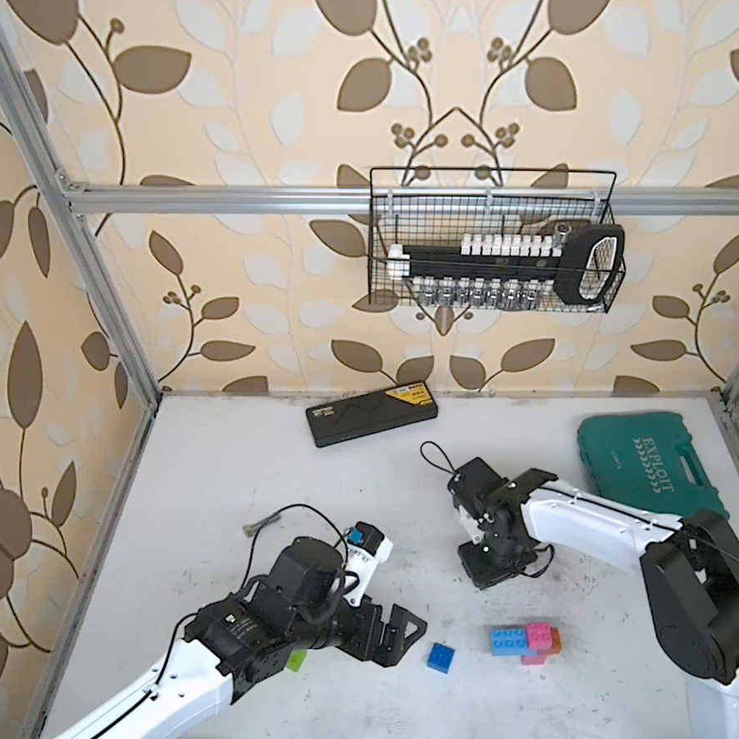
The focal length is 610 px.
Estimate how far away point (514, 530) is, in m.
0.736
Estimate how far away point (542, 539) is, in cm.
70.2
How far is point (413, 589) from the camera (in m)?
0.971
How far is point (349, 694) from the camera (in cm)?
86.7
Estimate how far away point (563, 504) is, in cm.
66.2
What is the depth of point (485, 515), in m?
0.741
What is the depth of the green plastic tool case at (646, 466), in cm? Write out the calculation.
Edges: (583, 466), (708, 466)
Physical span ~ 21.8 cm
Span in the image = 708 - 583 = 125 px
Depth = focal length * physical span / span in the image = 610 * 21.8 / 125 = 106.4 cm
